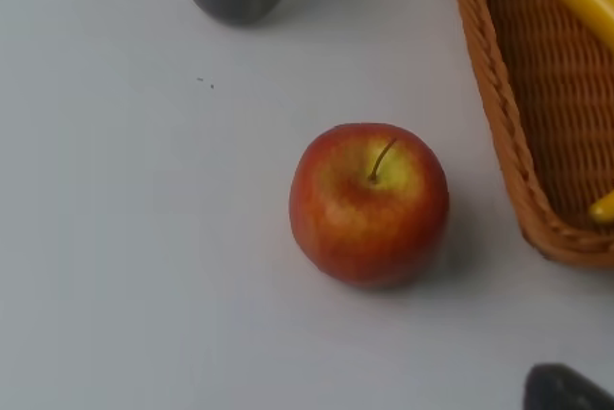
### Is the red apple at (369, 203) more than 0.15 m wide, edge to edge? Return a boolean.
False

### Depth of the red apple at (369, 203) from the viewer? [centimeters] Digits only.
38.2

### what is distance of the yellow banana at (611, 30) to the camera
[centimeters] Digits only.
47.7

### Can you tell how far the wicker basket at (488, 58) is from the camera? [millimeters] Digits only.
431

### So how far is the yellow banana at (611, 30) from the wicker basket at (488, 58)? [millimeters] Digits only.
99

